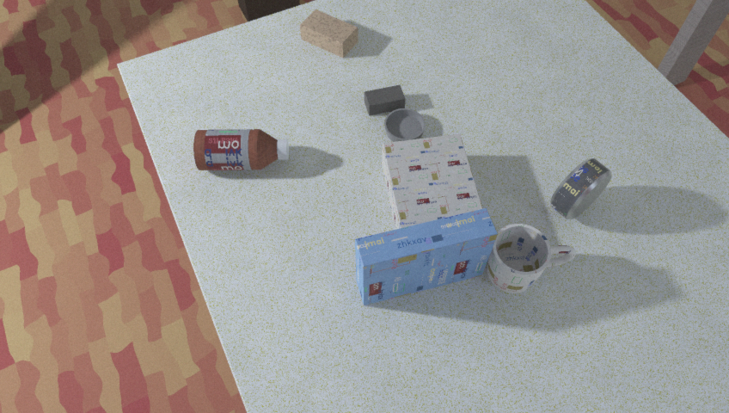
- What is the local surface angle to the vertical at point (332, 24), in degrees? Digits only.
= 90
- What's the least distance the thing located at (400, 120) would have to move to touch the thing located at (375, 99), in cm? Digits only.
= 1.0
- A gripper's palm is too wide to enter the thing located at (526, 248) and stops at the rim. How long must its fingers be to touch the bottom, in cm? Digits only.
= 5.6
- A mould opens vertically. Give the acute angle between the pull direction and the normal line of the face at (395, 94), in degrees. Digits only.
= 0
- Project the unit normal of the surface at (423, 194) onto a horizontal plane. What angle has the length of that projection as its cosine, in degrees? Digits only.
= 90
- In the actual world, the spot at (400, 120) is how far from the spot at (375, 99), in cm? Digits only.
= 5.1
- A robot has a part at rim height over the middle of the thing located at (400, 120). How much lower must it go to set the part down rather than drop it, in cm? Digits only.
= 1.1
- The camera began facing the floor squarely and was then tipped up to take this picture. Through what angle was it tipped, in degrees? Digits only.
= 32
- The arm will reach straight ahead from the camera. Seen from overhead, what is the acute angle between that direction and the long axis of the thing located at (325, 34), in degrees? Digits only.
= 58
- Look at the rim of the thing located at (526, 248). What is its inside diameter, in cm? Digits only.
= 6.3
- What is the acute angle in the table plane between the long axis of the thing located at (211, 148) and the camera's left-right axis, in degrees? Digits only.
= 1
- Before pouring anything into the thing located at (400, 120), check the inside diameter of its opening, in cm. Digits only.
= 5.7
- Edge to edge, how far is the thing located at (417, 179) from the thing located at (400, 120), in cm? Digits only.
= 2.8
